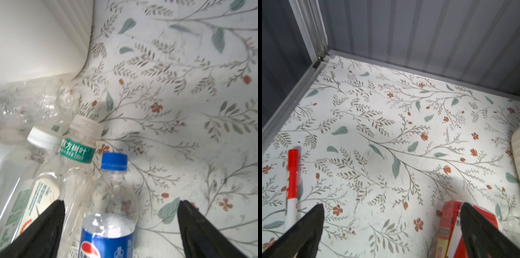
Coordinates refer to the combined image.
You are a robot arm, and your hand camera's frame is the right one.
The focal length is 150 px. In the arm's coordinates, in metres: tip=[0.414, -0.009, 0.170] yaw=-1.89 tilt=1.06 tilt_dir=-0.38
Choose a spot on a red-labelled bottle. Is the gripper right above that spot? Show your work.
Red-labelled bottle: at (448, 221)
Going straight down, the gripper lands at: (380, 225)
Error right in the picture ~ 0.090 m
Error up in the picture ~ 0.001 m
Picture right, in the arm's axes = (cos(yaw), sin(yaw)) = (cos(-1.89), sin(-1.89)) = (-0.314, -0.949)
Picture up, in the arm's axes = (-sin(yaw), cos(yaw)) = (0.949, -0.314)
Move = error right * picture right + error up * picture up = 0.090 * (-0.314, -0.949) + 0.001 * (0.949, -0.314) = (-0.027, -0.086) m
New position = tip + move = (0.414, -0.009) + (-0.027, -0.086) = (0.387, -0.095) m
Length of the move = sqrt((-0.027)**2 + (-0.086)**2) = 0.090 m
Lined up (within 0.02 m)? 0.090 >= 0.02, so no
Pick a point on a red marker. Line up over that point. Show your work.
Red marker: at (293, 176)
Going straight down, the gripper lands at: (380, 225)
Error right in the picture ~ -0.139 m
Error up in the picture ~ 0.060 m
Picture right, in the arm's axes = (cos(yaw), sin(yaw)) = (cos(-1.89), sin(-1.89)) = (-0.314, -0.949)
Picture up, in the arm's axes = (-sin(yaw), cos(yaw)) = (0.949, -0.314)
Move = error right * picture right + error up * picture up = -0.139 * (-0.314, -0.949) + 0.060 * (0.949, -0.314) = (0.101, 0.113) m
New position = tip + move = (0.414, -0.009) + (0.101, 0.113) = (0.515, 0.104) m
Length of the move = sqrt(0.101**2 + 0.113**2) = 0.152 m
Lined up before the move (within 0.02 m)? 0.152 >= 0.02, so no
